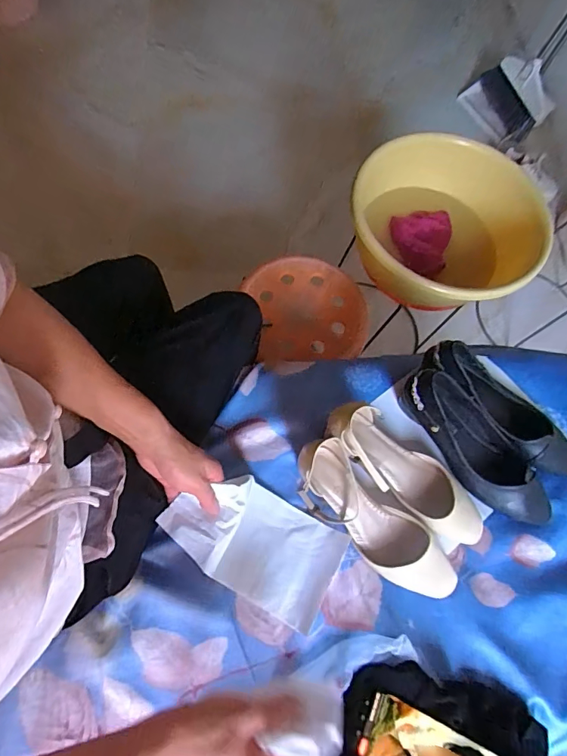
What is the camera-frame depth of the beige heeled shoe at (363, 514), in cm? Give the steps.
Edge pixels: (301, 452), (448, 597)
Physical size across the view ≈ 26.1 cm
Size in the image = √((448 − 301)² + (597 − 452)²) = 206 px
Focal length ≈ 440 px
Distance from the camera = focal length × physical size ÷ size in the image = 440 × 26.1 ÷ 206 = 55.7 cm
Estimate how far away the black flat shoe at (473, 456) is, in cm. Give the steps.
Edge pixels: (406, 377), (543, 524)
Physical size across the view ≈ 27.8 cm
Size in the image = √((543 − 406)² + (524 − 377)²) = 201 px
Distance from the camera = focal length × physical size ÷ size in the image = 440 × 27.8 ÷ 201 = 60.9 cm
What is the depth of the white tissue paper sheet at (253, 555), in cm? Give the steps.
Edge pixels: (167, 507), (323, 600)
Physical size across the view ≈ 22.8 cm
Size in the image = √((323 − 167)² + (600 − 507)²) = 182 px
Distance from the camera = focal length × physical size ÷ size in the image = 440 × 22.8 ÷ 182 = 55.1 cm
